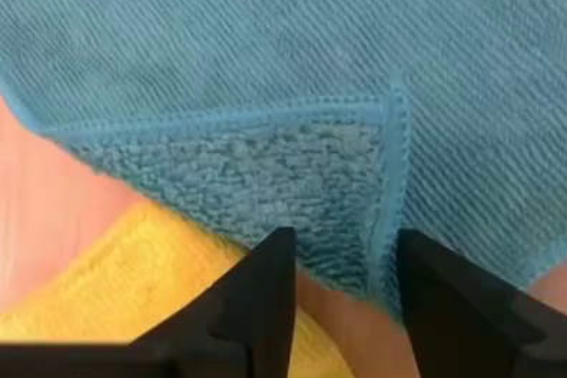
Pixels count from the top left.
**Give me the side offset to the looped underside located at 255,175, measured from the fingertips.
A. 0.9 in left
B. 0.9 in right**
A

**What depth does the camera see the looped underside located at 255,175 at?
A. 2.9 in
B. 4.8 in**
B

